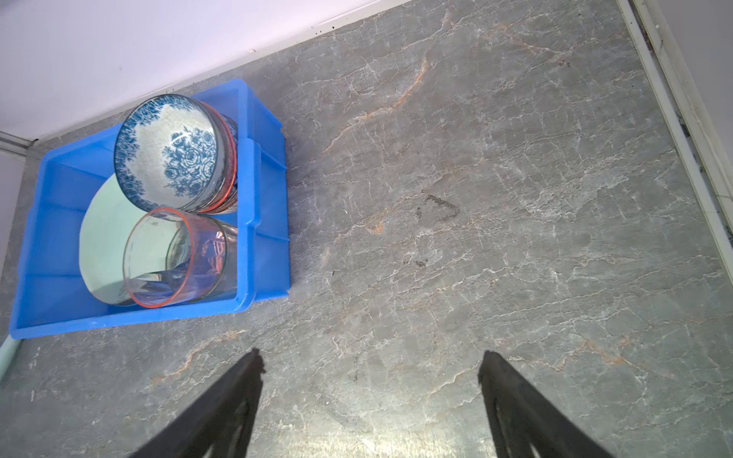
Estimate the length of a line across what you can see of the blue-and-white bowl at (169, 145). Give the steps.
Physical size: about 12.2 cm
Edges: (113, 152), (225, 153)
Apparent size = sqrt((225 - 113)^2 + (153 - 152)^2) = 112 px
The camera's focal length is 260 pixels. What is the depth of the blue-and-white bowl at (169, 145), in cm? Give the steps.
Depth = focal length * physical size / apparent size = 260 * 12.2 / 112 = 28.3 cm
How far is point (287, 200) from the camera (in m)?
0.36
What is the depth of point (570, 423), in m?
0.06
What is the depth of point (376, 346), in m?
0.29
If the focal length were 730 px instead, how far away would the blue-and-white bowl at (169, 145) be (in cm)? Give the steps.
Depth = focal length * physical size / apparent size = 730 * 12.2 / 112 = 79.5 cm
